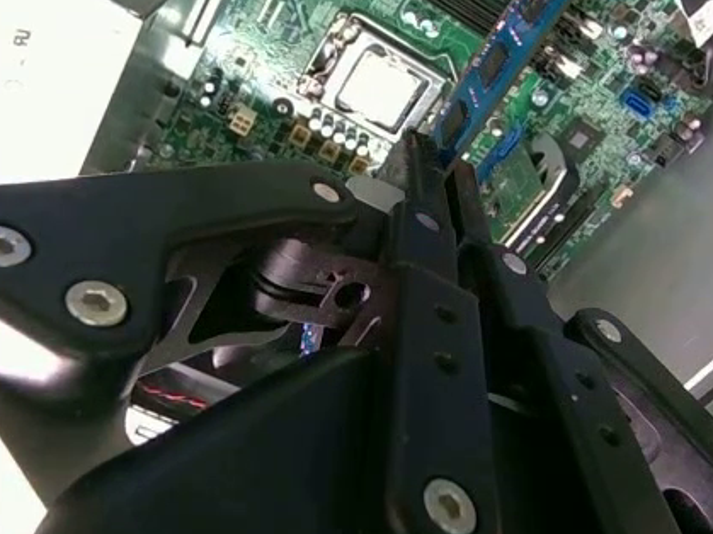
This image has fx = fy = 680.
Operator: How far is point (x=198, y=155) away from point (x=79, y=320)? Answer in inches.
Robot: About 12.4 inches
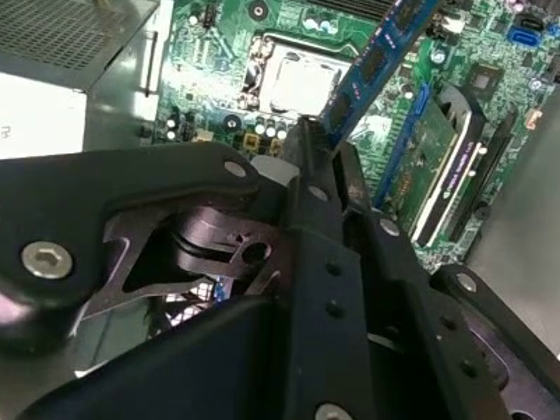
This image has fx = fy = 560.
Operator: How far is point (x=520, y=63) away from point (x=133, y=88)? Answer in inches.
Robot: About 9.2 inches
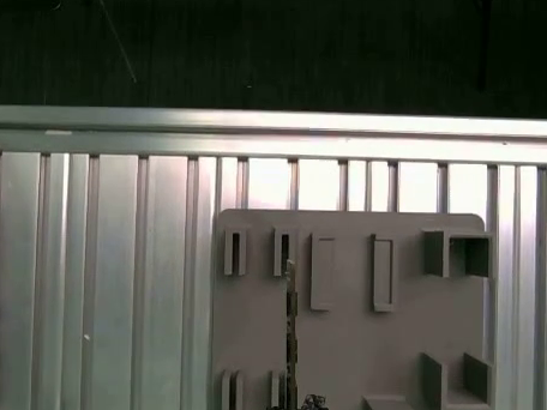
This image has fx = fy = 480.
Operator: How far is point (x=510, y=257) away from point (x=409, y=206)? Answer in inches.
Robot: About 3.5 inches
